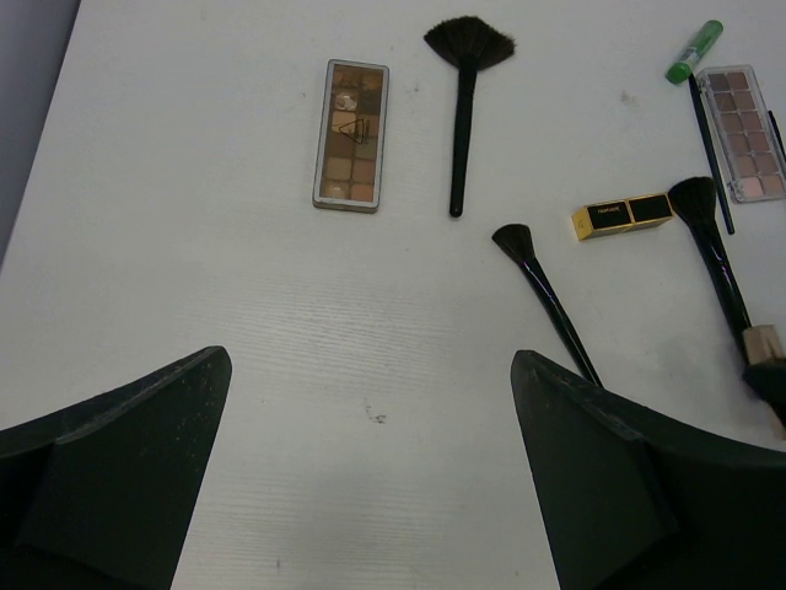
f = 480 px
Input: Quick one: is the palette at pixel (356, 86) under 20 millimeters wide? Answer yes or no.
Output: no
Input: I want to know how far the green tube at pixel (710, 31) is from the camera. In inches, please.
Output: around 16.8 inches
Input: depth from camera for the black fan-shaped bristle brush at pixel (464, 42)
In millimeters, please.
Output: around 412 millimeters
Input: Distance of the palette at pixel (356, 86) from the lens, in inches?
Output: around 15.5 inches
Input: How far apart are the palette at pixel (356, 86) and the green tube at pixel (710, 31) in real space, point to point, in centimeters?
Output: around 32.5 centimeters
